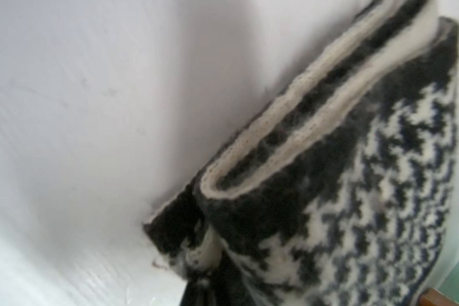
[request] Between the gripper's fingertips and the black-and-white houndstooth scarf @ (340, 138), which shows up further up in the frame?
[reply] the black-and-white houndstooth scarf @ (340, 138)
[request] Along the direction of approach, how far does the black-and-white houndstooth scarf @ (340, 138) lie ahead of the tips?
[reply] 1.7 centimetres
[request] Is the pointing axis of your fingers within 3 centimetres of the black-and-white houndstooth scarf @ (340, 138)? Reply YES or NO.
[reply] NO
